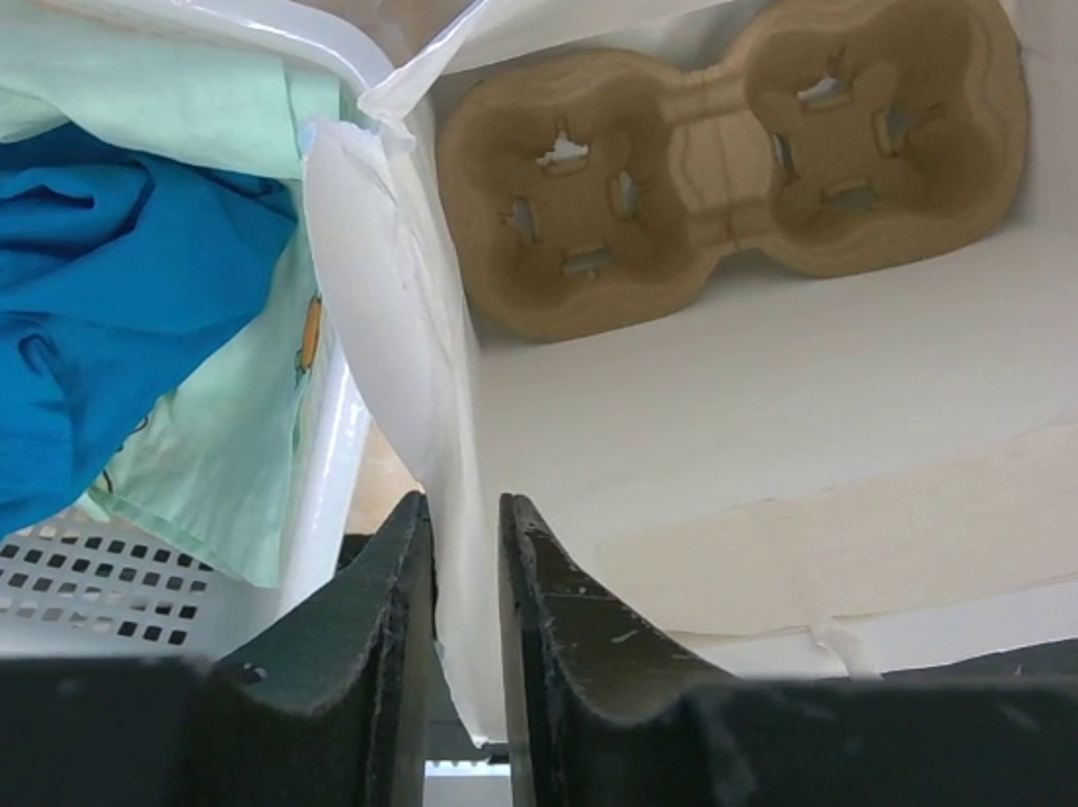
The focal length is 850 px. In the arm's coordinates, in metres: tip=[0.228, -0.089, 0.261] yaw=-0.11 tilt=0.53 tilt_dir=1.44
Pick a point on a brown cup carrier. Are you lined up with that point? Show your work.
Brown cup carrier: pixel (827, 153)
Going straight down, the gripper lands at: (462, 314)
Offset right in the picture: about 0.120 m
Offset up in the picture: about 0.053 m
Picture right, in the arm's axes = (cos(yaw), sin(yaw)) = (cos(-0.11), sin(-0.11)) = (0.994, -0.110)
Picture up, in the arm's axes = (-sin(yaw), cos(yaw)) = (0.110, 0.994)
Move = offset right * picture right + offset up * picture up = 0.120 * (0.994, -0.110) + 0.053 * (0.110, 0.994) = (0.125, 0.039) m
Target = tip + move = (0.228, -0.089) + (0.125, 0.039) = (0.353, -0.050) m
Distance to move = sqrt(0.125^2 + 0.039^2) = 0.131 m
Lined up (within 0.02 m)? 0.131 >= 0.02, so no
